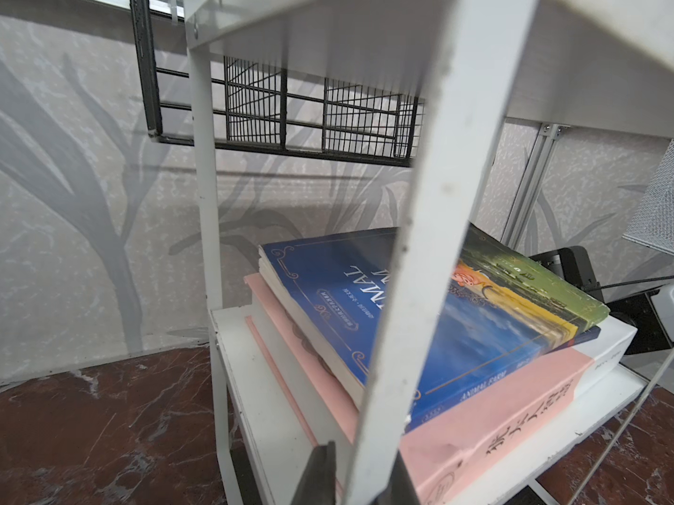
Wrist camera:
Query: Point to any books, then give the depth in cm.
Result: column 391, row 315, 5.1 cm
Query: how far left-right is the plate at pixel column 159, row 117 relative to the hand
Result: I'd need a view that shows the plate, and this one doesn't.
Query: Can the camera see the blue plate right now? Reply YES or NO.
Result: NO
